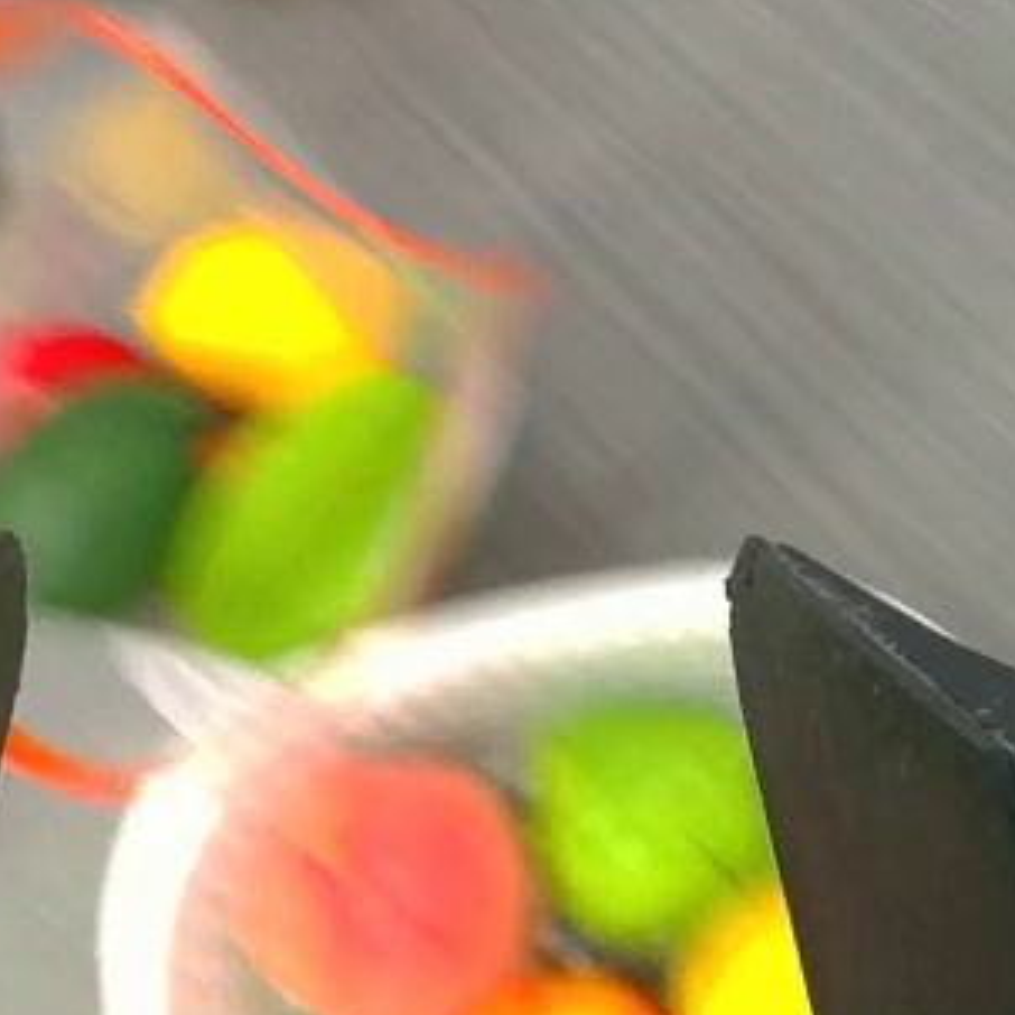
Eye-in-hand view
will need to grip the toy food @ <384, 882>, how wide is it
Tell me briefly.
Close to 3.0 inches.
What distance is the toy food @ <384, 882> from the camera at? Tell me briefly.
Roughly 13.4 inches.
